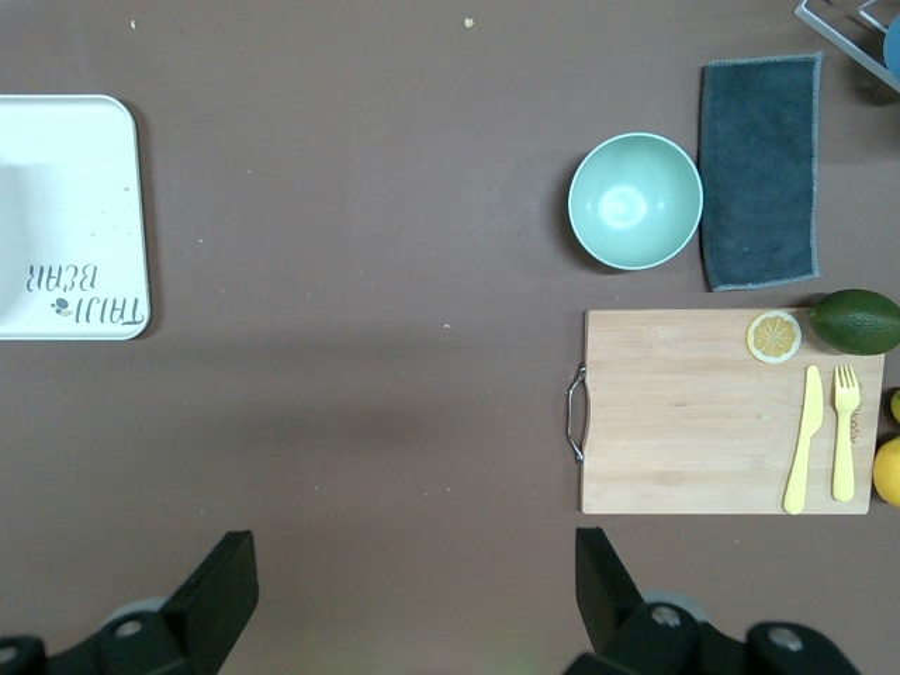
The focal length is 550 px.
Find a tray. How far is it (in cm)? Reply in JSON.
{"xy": [73, 256], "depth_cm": 60.9}
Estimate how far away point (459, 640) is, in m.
0.67
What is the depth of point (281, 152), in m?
0.59
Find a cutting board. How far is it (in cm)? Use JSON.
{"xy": [692, 429], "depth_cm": 61.2}
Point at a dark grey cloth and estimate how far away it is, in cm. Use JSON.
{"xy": [761, 101], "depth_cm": 56.5}
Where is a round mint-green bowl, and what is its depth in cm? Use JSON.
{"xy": [636, 193], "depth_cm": 57.4}
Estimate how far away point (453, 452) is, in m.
0.63
